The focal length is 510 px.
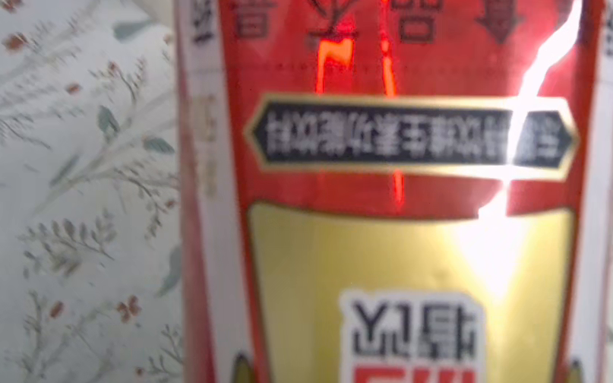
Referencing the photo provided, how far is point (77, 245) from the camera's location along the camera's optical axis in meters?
0.33

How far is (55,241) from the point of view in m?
0.33

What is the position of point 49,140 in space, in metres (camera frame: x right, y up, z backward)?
(-0.162, 0.035, -0.361)

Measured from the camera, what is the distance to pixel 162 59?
1.239 feet

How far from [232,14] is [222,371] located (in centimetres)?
3.8

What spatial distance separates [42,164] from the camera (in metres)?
0.35

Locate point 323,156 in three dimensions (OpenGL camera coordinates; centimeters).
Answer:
(0.2, 0.4, -5.6)

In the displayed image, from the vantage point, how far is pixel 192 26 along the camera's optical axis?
0.204 ft

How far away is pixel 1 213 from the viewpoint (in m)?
0.34

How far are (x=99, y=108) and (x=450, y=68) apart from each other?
0.35 meters

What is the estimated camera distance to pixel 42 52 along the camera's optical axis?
0.39 meters

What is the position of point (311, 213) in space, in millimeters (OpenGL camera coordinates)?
(1, -2, -57)

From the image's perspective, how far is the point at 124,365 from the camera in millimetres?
302

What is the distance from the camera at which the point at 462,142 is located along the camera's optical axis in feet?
0.18
